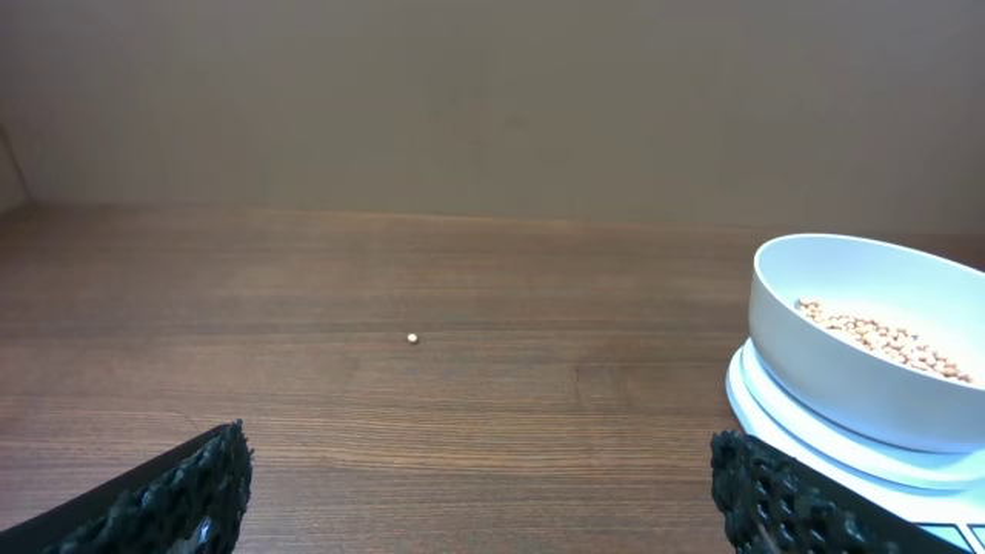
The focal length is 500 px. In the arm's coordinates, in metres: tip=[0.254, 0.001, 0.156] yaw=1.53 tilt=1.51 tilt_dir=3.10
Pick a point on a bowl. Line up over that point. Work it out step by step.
Bowl: pixel (911, 408)
Going straight down, the gripper lands: below the image
Gap right in the image ≈ 0.210 m
Gap up in the image ≈ 0.116 m
Image right, in the arm's axes = (cos(yaw), sin(yaw)) = (cos(1.53), sin(1.53)) = (0.041, 0.999)
Image up, in the arm's axes = (-sin(yaw), cos(yaw)) = (-0.999, 0.041)
Move = gap right × image right + gap up × image up = 0.210 × (0.041, 0.999) + 0.116 × (-0.999, 0.041) = (-0.107, 0.215) m
New position = tip + move = (0.254, 0.001) + (-0.107, 0.215) = (0.147, 0.216) m
Length of the move = √((-0.107)² + 0.215²) = 0.240 m
Lined up already (within 0.02 m)? 0.240 ≥ 0.02, so no
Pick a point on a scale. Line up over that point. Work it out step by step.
Scale: pixel (925, 485)
Going straight down, the gripper lands: below the image
Gap right in the image ≈ 0.237 m
Gap up in the image ≈ 0.111 m
Image right, in the arm's axes = (cos(yaw), sin(yaw)) = (cos(1.53), sin(1.53)) = (0.041, 0.999)
Image up, in the arm's axes = (-sin(yaw), cos(yaw)) = (-0.999, 0.041)
Move = gap right × image right + gap up × image up = 0.237 × (0.041, 0.999) + 0.111 × (-0.999, 0.041) = (-0.101, 0.241) m
New position = tip + move = (0.254, 0.001) + (-0.101, 0.241) = (0.153, 0.242) m
Length of the move = √((-0.101)² + 0.241²) = 0.261 m
Lined up already (within 0.02 m)? 0.261 ≥ 0.02, so no
